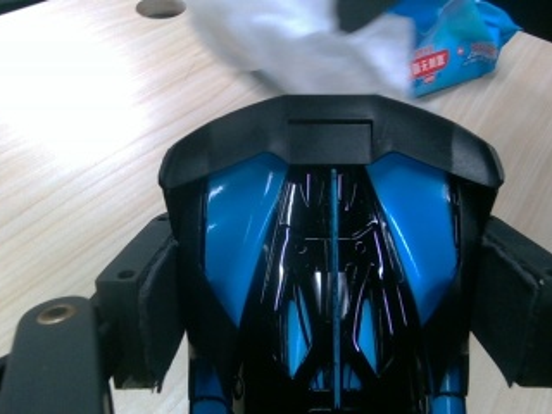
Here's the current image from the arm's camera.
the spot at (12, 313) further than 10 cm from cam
Yep.

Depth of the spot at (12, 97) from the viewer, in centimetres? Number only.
28.9

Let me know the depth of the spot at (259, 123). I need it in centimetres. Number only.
7.3

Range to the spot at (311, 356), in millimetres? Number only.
72

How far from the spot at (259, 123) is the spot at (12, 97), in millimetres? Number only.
301

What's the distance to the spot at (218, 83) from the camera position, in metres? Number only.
0.314

